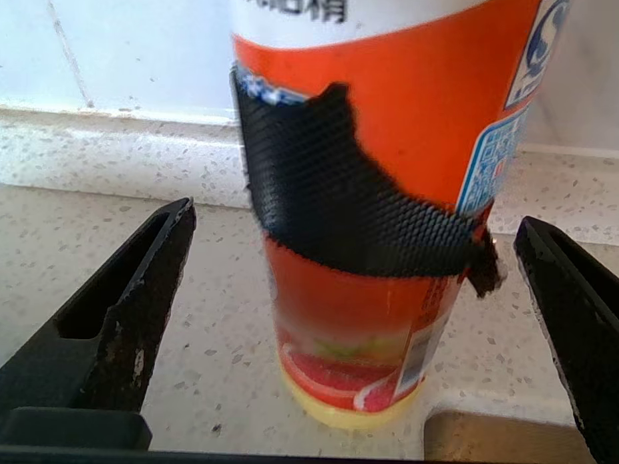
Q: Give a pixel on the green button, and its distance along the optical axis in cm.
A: I can't answer that: there isn't a green button in the photo.
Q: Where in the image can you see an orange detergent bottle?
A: (380, 157)
